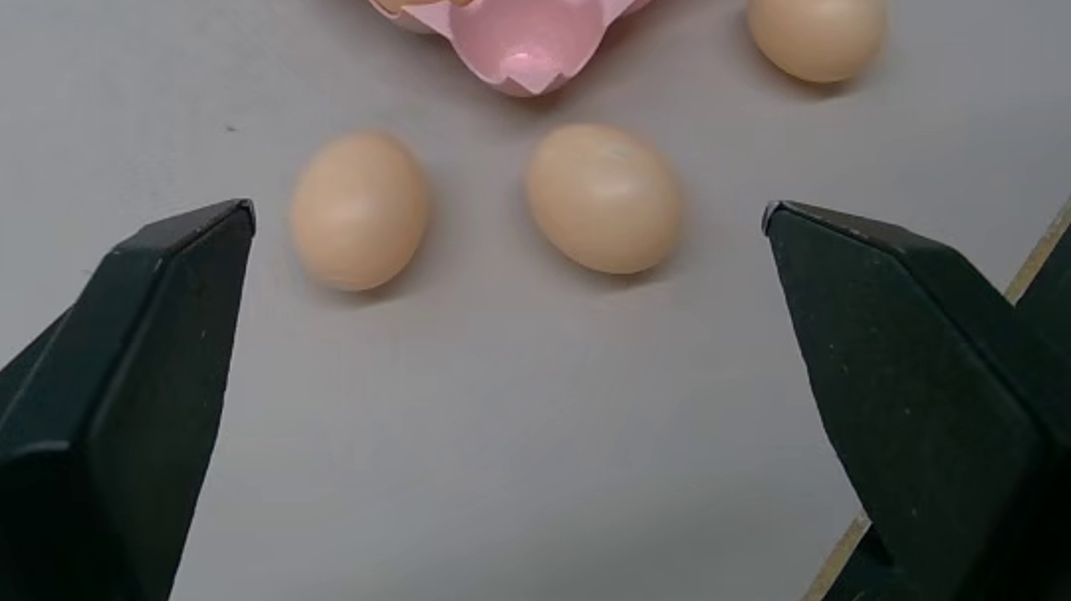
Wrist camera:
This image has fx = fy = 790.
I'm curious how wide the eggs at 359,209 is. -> Probably around 3.9 cm.
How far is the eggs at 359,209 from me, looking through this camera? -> The depth is 20.5 cm.
